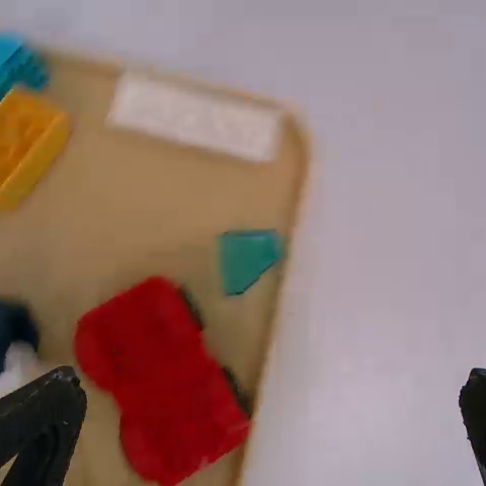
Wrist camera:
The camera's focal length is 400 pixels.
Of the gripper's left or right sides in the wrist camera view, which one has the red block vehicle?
left
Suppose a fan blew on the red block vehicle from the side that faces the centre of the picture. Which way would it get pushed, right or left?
left
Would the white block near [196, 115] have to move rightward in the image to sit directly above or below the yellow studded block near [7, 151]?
no
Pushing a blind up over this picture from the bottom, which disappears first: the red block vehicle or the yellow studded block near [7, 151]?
the red block vehicle
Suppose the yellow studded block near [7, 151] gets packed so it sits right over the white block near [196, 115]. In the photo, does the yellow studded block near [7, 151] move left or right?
right
